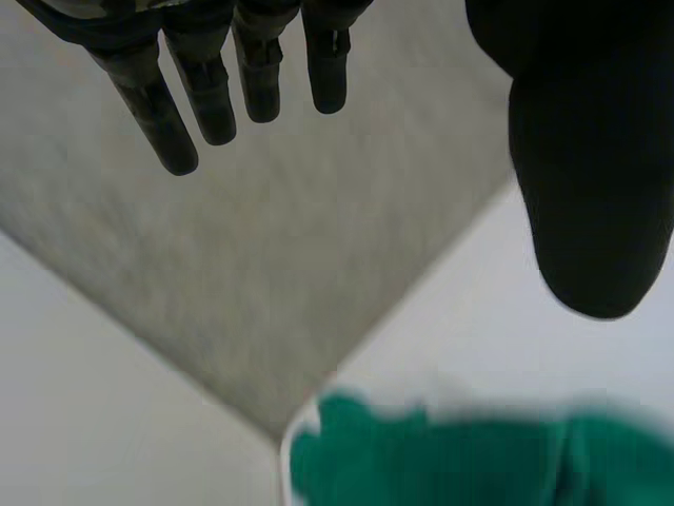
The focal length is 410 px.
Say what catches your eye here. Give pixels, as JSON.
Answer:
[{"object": "green cloth", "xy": [442, 458]}]

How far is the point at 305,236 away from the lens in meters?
0.581

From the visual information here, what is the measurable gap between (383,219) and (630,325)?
0.352m

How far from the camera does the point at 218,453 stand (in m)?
0.495

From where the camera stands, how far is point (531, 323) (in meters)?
0.378

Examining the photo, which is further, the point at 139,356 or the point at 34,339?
the point at 139,356

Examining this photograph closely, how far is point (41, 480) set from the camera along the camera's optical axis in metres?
0.319

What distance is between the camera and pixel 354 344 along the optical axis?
2.025ft

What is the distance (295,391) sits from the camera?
608mm

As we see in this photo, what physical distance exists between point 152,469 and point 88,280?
0.261 m

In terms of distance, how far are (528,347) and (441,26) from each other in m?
0.461

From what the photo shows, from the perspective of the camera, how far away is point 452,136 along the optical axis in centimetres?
60.4

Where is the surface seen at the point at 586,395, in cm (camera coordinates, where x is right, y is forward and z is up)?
(17.2, 28.4, -9.6)

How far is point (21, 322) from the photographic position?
43.2 cm

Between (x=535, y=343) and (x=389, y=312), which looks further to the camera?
(x=389, y=312)

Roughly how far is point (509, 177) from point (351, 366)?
372mm

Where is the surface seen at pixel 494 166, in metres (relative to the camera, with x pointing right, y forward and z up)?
(0.236, 0.623, 0.137)

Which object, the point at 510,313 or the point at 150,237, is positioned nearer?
the point at 510,313
